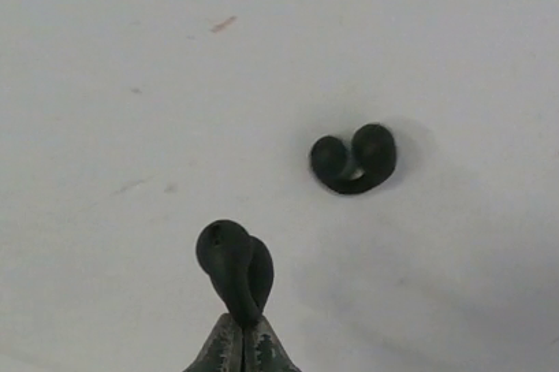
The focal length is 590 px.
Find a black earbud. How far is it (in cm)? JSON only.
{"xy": [350, 170], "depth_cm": 18.4}
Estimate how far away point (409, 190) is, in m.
0.20
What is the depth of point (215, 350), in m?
0.11
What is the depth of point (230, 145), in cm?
17.9
